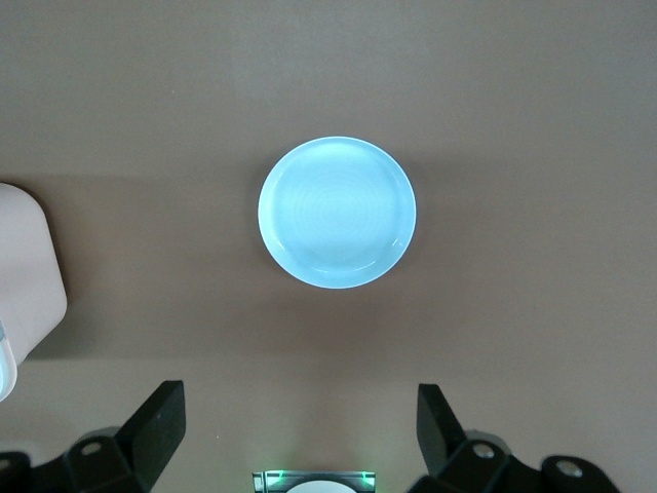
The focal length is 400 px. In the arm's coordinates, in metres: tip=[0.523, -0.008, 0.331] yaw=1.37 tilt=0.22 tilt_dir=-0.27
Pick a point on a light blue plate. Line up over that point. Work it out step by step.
Light blue plate: at (336, 207)
Going straight down, the gripper lands at: (323, 208)
Offset right in the image ≈ 0.016 m
Offset up in the image ≈ -0.001 m
Image right, in the arm's axes = (cos(yaw), sin(yaw)) = (cos(1.37), sin(1.37)) = (0.199, 0.980)
Image up, in the arm's axes = (-sin(yaw), cos(yaw)) = (-0.980, 0.199)
Move = offset right * image right + offset up * image up = 0.016 * (0.199, 0.980) + (-0.001) * (-0.980, 0.199) = (0.004, 0.015) m
Target = tip + move = (0.523, -0.008) + (0.004, 0.015) = (0.527, 0.007) m
Distance to move = sqrt(0.004^2 + 0.015^2) = 0.016 m
Lined up to begin with (within 0.02 m)? 0.016 < 0.02, so yes
